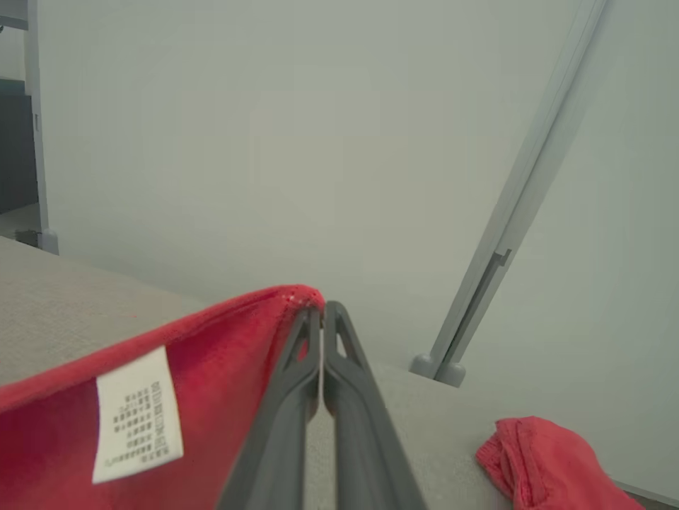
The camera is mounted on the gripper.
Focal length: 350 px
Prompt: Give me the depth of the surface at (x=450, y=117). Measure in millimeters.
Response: approx. 607 mm

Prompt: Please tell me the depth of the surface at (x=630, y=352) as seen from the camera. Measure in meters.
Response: approx. 0.670 m

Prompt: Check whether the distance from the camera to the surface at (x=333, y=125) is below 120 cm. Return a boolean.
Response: true

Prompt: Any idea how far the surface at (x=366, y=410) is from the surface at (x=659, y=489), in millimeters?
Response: approx. 1103 mm

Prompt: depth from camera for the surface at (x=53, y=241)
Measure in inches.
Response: approx. 32.5 in

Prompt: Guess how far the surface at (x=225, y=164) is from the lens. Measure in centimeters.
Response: approx. 69.2 cm

